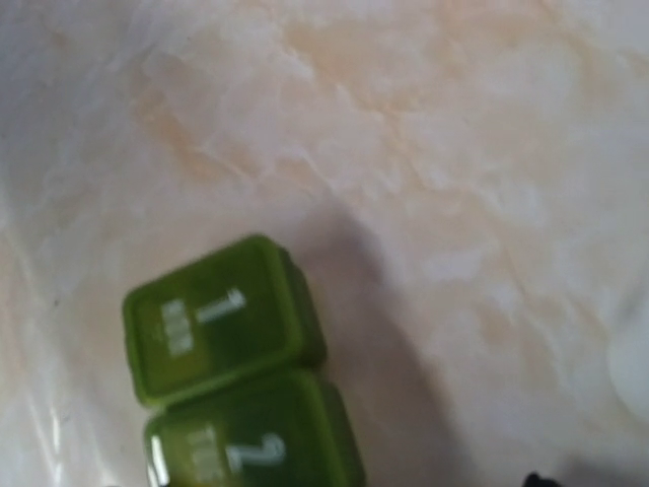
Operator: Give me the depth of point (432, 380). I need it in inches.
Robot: Estimated at 4.4 inches.
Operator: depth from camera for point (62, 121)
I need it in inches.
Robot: Depth: 7.3 inches.
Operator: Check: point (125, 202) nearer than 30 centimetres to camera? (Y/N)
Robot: Y.
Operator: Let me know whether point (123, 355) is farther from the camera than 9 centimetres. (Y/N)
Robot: Y.
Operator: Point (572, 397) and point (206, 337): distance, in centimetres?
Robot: I'd say 7.8 centimetres.
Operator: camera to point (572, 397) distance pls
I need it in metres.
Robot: Looks like 0.100 metres.
